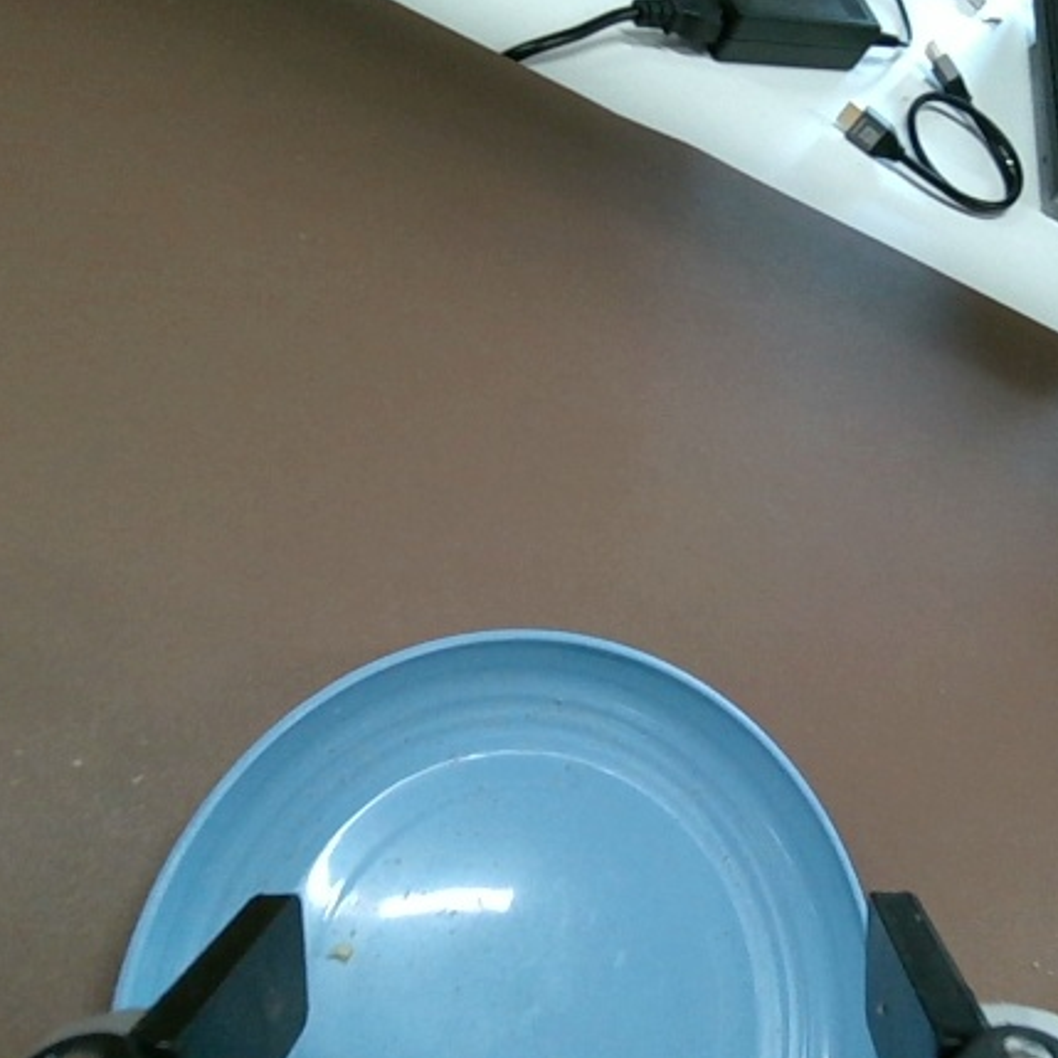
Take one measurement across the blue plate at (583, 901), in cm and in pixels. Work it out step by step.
Real size ≈ 19.0 cm
Edges: (159, 882), (857, 882)
Size in pixels = 857 - 159 = 698 px
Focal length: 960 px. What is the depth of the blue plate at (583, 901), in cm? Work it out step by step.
Depth = focal length × real size / size in pixels = 960 × 19.0 / 698 = 26.1 cm
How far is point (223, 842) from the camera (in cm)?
22.6
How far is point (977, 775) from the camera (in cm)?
36.6
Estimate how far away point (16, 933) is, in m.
0.218
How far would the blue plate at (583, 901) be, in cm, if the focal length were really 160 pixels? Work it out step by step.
Depth = focal length × real size / size in pixels = 160 × 19.0 / 698 = 4.4 cm
